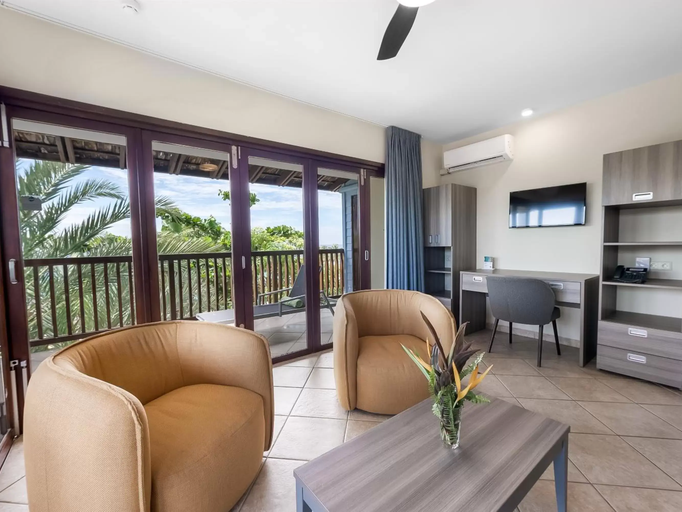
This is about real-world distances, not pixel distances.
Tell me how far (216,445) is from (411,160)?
3419 mm

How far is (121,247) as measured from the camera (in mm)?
2132

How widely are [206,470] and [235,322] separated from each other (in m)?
1.61

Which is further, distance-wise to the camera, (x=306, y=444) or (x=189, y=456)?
(x=306, y=444)

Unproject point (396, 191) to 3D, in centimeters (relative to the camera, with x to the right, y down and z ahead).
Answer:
(64, -75, 350)

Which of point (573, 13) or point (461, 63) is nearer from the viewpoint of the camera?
point (573, 13)

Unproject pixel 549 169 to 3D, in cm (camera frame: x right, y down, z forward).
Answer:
(225, -93, 325)

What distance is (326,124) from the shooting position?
10.0 feet

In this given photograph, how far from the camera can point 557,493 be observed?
120 centimetres

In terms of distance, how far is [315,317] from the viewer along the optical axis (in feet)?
10.2

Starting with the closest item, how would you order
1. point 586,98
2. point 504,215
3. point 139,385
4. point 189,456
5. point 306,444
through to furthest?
point 189,456
point 139,385
point 306,444
point 586,98
point 504,215

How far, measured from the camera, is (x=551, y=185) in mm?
3247

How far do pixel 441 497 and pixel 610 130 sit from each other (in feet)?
11.6

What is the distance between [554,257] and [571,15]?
225 centimetres

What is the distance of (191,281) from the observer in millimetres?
2724

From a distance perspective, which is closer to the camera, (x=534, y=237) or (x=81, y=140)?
(x=81, y=140)

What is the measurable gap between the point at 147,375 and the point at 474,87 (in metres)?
3.20

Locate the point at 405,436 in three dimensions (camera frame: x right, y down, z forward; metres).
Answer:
(0.25, 0.70, 1.16)

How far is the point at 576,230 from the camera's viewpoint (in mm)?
3084

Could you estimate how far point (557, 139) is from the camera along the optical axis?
10.4 ft

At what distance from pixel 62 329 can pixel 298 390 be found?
171 centimetres

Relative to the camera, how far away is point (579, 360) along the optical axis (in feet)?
8.96

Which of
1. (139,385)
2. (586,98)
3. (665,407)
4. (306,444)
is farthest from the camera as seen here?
(586,98)
